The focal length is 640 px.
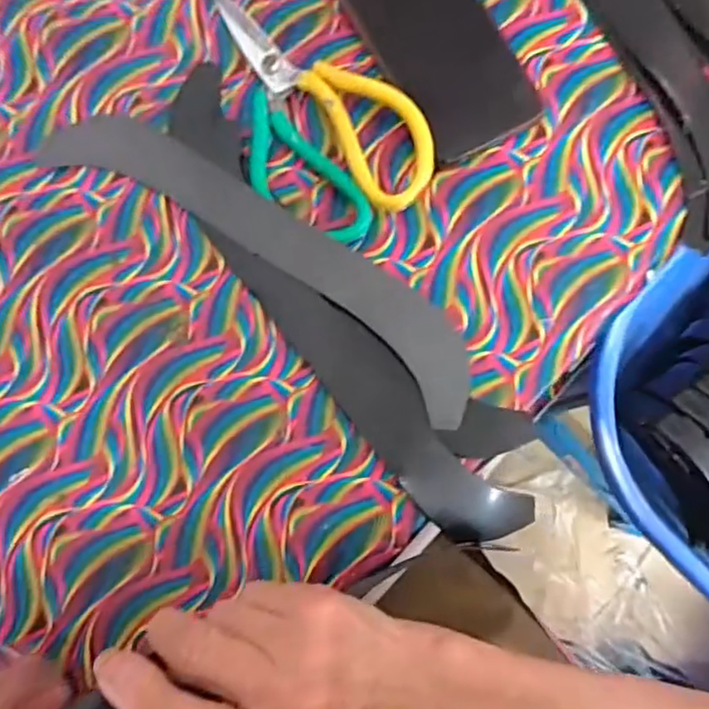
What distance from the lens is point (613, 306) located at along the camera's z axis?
0.38 meters

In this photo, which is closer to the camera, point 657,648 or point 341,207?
point 341,207

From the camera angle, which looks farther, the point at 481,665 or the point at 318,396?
the point at 318,396

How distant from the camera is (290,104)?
0.40 metres

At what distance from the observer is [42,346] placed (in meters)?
0.38

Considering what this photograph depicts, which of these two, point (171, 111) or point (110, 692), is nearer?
point (110, 692)

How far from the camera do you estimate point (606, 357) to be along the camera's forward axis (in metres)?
0.42

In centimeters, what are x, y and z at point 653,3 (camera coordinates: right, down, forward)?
(19.2, -22.5, 41.4)

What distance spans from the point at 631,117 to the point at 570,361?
6.43 inches

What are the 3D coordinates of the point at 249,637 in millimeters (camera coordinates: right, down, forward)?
(-43, 115, 262)

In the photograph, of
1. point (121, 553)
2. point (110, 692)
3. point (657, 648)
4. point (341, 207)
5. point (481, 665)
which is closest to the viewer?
point (110, 692)

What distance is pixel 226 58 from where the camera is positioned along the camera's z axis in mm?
409

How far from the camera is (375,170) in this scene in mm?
394

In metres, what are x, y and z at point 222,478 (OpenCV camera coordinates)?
(-0.074, 0.069, 0.363)

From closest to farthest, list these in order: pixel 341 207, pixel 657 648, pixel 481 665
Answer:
pixel 481 665, pixel 341 207, pixel 657 648

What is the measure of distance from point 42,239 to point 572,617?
93.5 cm

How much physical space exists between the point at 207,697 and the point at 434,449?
167mm

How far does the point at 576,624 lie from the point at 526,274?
80.6 cm

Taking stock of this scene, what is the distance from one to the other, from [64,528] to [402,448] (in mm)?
192

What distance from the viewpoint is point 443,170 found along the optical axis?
1.294 feet

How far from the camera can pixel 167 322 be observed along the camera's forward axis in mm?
378

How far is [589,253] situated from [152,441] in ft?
0.91

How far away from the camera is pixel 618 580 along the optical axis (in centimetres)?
101.5
